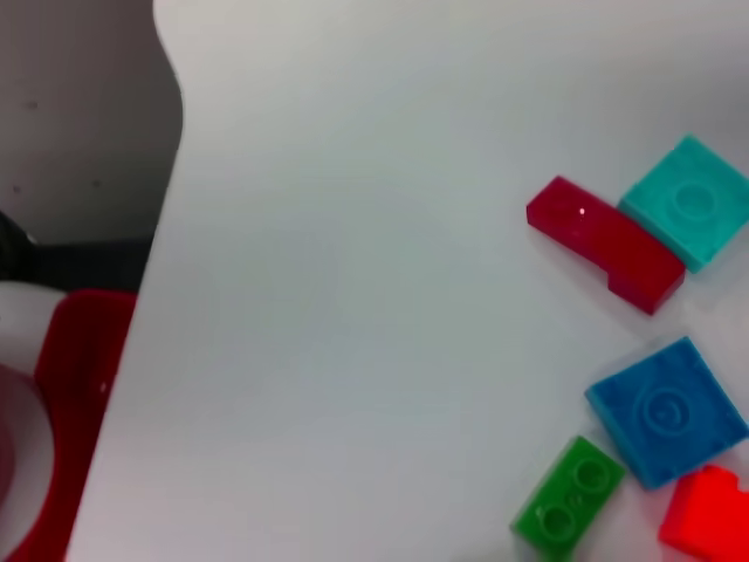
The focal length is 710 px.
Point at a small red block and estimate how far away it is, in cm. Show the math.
Location: (646, 274)
Endpoints: (543, 190), (670, 295)
Apparent size = sqrt((670 - 543)^2 + (295 - 190)^2) = 165 px
Actual size: about 4.8 cm
Distance = focal length * actual size / apparent size = 710 * 4.8 / 165 = 20.7 cm
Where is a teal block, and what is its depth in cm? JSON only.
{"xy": [691, 201], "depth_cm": 21.7}
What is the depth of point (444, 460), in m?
0.203
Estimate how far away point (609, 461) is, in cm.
19.4
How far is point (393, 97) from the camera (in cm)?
24.4
